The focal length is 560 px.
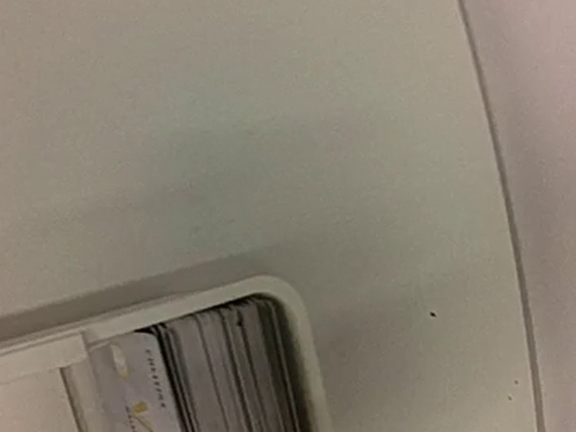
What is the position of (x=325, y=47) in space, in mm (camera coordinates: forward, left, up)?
(267, -18, 83)

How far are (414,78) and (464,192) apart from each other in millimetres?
72

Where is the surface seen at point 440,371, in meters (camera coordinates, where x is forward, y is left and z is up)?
(0.292, -0.084, -0.085)

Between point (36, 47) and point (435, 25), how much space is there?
22.9 centimetres

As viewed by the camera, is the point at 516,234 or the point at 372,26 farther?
the point at 516,234

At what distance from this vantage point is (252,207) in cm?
23.6

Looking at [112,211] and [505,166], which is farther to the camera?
[505,166]

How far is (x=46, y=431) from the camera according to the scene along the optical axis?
0.585 ft

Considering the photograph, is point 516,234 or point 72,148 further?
point 516,234

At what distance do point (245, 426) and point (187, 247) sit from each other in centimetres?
8.1

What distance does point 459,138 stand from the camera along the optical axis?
1.041 ft

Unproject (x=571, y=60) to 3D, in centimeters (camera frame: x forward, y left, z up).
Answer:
(31.0, -17.7, 9.9)

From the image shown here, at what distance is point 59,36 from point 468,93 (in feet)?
0.78

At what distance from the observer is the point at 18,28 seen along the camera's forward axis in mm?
187

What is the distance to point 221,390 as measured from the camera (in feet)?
0.52

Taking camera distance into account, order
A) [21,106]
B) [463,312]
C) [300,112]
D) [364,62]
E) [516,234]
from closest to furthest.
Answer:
[21,106] < [300,112] < [364,62] < [463,312] < [516,234]

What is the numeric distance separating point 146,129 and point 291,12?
96 millimetres

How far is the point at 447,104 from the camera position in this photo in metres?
0.31

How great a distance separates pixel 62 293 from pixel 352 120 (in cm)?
15.9

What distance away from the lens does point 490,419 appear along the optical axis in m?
0.31

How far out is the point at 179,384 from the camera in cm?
15.1

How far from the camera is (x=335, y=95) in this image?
26.7cm

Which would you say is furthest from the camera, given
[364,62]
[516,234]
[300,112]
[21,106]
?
[516,234]
